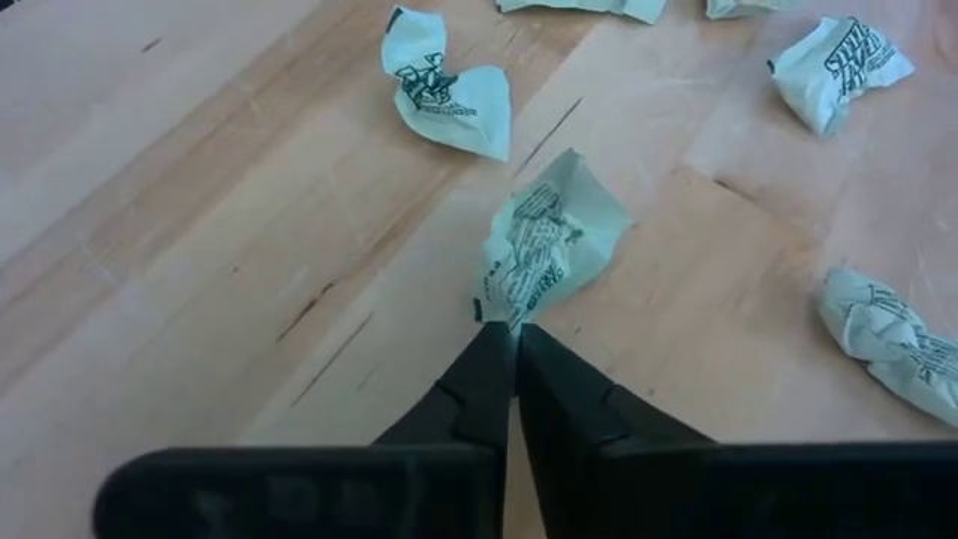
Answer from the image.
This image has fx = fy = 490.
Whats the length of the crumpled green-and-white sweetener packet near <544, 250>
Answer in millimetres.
44 mm end to end.
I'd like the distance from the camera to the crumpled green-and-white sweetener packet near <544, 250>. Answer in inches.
It's roughly 4.5 in from the lens.
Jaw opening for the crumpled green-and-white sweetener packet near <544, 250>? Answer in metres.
Something like 0.027 m.
